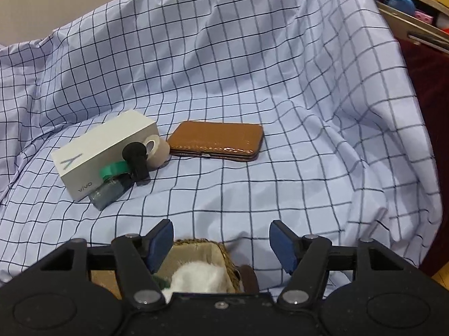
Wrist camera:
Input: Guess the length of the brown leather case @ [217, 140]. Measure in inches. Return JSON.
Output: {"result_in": 6}
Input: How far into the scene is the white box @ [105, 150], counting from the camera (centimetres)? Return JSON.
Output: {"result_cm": 36}
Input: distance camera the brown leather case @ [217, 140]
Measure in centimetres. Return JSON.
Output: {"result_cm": 40}
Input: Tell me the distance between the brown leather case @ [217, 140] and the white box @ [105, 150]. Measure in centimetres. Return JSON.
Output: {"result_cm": 17}
